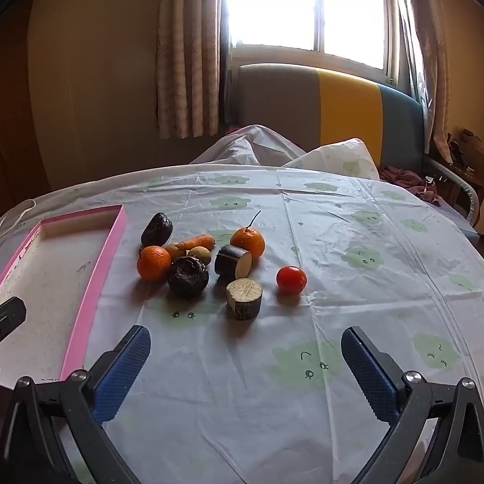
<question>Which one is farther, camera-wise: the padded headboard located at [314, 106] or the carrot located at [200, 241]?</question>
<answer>When the padded headboard located at [314, 106] and the carrot located at [200, 241] are compared by camera distance, the farther is the padded headboard.</answer>
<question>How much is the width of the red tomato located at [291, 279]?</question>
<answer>The estimated width of the red tomato located at [291, 279] is 3.0 cm.</answer>
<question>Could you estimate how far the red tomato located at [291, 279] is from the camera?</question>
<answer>The red tomato located at [291, 279] is at a depth of 22.1 cm.</answer>
